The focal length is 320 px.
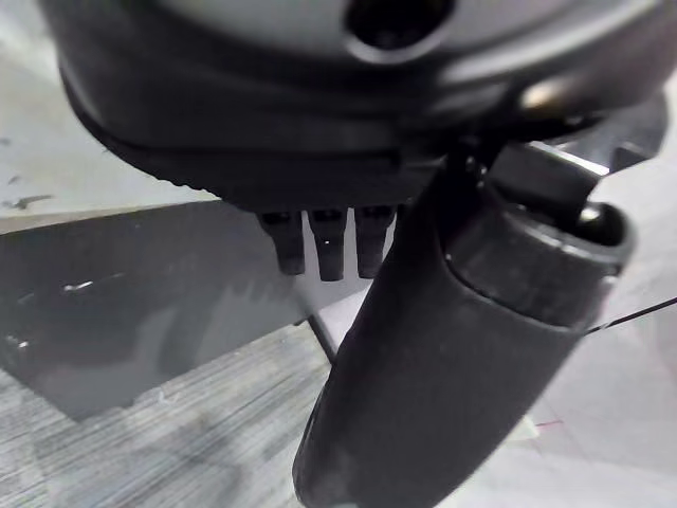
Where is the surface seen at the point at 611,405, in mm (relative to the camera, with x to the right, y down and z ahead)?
(319, 172, 398)

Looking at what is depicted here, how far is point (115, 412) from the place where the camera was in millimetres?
593

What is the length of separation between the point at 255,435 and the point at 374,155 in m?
0.772

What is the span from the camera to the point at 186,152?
0.062m

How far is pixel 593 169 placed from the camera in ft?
0.150

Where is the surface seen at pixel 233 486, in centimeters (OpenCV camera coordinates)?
(-24.2, 43.2, 63.2)

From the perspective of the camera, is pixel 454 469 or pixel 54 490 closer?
pixel 454 469

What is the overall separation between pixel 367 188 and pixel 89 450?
29.05 inches

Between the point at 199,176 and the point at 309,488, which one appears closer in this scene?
the point at 199,176

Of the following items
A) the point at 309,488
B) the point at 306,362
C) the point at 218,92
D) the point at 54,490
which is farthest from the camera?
the point at 306,362

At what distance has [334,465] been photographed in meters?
0.078

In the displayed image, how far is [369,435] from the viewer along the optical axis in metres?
0.071

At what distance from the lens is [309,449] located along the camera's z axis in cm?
8.6

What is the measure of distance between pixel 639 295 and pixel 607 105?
1.316 feet

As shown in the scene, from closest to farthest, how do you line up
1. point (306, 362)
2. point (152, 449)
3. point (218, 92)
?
point (218, 92)
point (152, 449)
point (306, 362)

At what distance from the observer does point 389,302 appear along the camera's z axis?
6.2 cm

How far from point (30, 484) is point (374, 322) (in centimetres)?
74.8

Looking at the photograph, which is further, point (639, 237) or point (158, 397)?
point (158, 397)

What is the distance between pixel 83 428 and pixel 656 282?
0.864 m

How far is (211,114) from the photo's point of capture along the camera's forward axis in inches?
2.16

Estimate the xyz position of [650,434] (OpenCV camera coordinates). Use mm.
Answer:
(348, 197, 375)

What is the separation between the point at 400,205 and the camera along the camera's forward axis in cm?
9.3

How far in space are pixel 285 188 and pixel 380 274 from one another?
3.3 centimetres
